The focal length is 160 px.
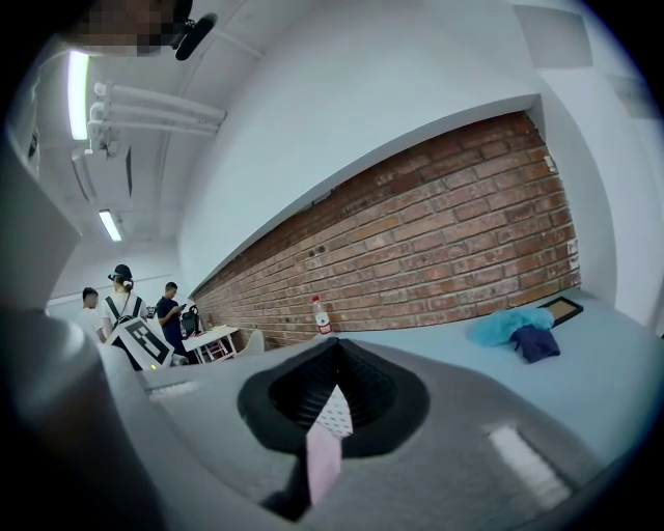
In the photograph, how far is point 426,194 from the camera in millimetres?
495

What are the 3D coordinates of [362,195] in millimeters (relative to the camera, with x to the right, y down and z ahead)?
(120, -277, 626)

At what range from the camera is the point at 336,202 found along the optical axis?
2.278 ft

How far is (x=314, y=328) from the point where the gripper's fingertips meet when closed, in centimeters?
85.2

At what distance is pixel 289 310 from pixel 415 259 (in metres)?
0.801

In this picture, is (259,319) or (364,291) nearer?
(364,291)

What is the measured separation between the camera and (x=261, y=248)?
3.439ft

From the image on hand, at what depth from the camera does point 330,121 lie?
19.51 inches

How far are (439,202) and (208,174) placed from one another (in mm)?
1991

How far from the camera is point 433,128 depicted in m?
0.354

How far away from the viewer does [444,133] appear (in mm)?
409

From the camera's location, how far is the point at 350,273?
27.87 inches

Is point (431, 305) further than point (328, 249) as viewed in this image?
No

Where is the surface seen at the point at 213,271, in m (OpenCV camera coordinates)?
(-1.270, 0.106, 1.411)

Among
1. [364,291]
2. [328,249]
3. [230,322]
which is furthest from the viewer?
[230,322]

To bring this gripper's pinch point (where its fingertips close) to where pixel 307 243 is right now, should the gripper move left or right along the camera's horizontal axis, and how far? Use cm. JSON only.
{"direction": "left", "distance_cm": 13.3}

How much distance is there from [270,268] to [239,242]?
278mm

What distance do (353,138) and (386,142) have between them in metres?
0.124

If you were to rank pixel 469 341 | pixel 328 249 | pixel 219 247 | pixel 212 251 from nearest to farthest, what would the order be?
1. pixel 469 341
2. pixel 328 249
3. pixel 219 247
4. pixel 212 251

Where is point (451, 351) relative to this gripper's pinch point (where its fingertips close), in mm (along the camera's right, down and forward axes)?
(359, 216, 260)

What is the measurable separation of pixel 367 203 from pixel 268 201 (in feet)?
1.622

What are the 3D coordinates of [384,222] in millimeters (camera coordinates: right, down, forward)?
(199, -154, 596)

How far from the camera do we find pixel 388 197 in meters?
0.571

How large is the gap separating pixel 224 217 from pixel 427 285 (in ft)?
4.571

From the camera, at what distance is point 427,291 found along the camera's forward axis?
53.9 cm

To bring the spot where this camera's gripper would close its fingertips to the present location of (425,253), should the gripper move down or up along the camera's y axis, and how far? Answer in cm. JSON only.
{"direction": "up", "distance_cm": 8.1}

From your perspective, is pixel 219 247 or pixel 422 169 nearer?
pixel 422 169
